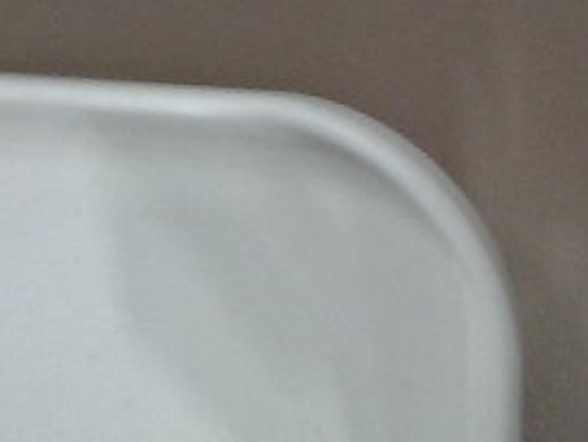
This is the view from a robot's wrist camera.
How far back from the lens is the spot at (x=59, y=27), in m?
0.258 m.
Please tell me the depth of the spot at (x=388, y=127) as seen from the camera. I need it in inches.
9.3 in.
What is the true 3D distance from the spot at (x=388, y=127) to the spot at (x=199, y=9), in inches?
2.1 in.
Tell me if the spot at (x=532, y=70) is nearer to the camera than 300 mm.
Yes.
